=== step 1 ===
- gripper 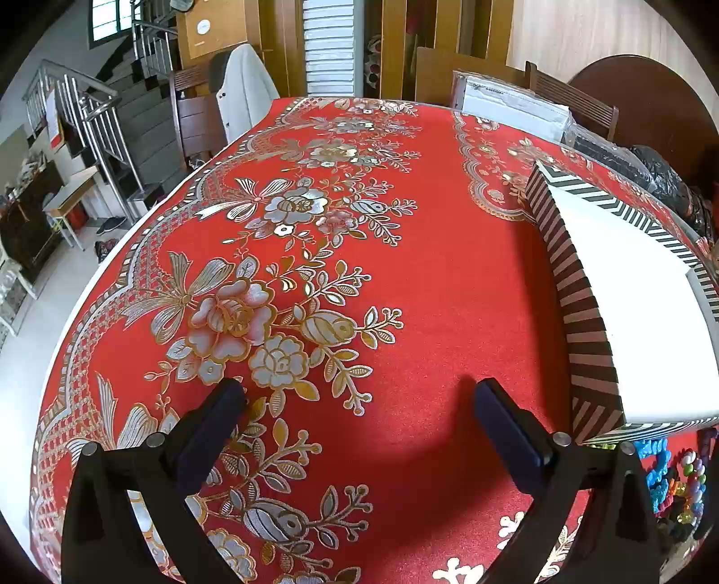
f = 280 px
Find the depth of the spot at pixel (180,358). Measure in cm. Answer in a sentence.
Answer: The spot at pixel (180,358) has a depth from the camera of 12.0 centimeters.
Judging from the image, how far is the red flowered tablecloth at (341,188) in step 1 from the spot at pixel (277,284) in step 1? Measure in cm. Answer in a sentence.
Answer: The segment joining the red flowered tablecloth at (341,188) in step 1 and the spot at pixel (277,284) in step 1 has a length of 10.6 centimeters.
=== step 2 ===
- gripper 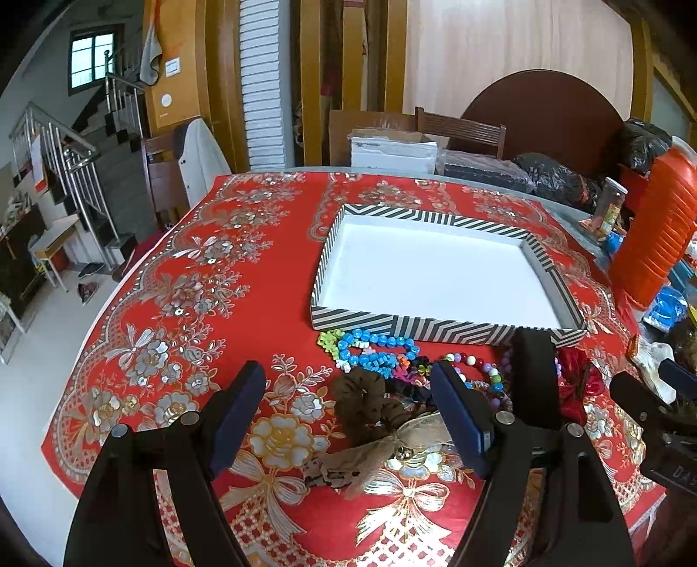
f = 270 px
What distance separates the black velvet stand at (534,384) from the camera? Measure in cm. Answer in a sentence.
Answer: The camera is separated from the black velvet stand at (534,384) by 19.0 centimeters.
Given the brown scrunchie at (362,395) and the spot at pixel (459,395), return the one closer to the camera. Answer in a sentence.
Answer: Comparing how far the brown scrunchie at (362,395) and the spot at pixel (459,395) are from the camera, the nearer is the spot at pixel (459,395).
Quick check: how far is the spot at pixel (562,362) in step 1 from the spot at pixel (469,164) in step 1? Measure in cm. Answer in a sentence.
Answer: Between the spot at pixel (562,362) in step 1 and the spot at pixel (469,164) in step 1, the distance is 22.2 centimeters.
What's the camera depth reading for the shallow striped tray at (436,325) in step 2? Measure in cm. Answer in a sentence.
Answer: The camera sees the shallow striped tray at (436,325) in step 2 at a depth of 24.1 centimeters.
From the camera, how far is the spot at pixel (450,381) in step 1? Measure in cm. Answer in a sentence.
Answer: From the lens, the spot at pixel (450,381) in step 1 is about 11.6 centimeters away.
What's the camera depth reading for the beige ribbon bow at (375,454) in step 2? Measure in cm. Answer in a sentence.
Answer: The depth of the beige ribbon bow at (375,454) in step 2 is 16.0 centimeters.
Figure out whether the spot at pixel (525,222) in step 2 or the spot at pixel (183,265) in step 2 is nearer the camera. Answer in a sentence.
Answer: Weighing the spot at pixel (183,265) in step 2 against the spot at pixel (525,222) in step 2 for camera distance, the nearer is the spot at pixel (183,265) in step 2.
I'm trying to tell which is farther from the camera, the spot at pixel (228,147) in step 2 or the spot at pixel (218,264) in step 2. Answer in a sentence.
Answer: From the camera's viewpoint, the farther of the spot at pixel (228,147) in step 2 and the spot at pixel (218,264) in step 2 is the spot at pixel (228,147) in step 2.
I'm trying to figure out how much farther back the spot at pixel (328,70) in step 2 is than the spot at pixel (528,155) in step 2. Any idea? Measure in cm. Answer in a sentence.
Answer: The camera's distance to the spot at pixel (328,70) in step 2 is greater than its distance to the spot at pixel (528,155) in step 2 by 19.9 centimeters.
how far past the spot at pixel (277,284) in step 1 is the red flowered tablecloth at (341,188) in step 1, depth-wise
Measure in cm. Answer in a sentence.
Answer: The depth offset of the red flowered tablecloth at (341,188) in step 1 relative to the spot at pixel (277,284) in step 1 is 6.0 centimeters.
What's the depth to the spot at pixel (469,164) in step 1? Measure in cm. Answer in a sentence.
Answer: The picture puts the spot at pixel (469,164) in step 1 at a depth of 25.0 centimeters.
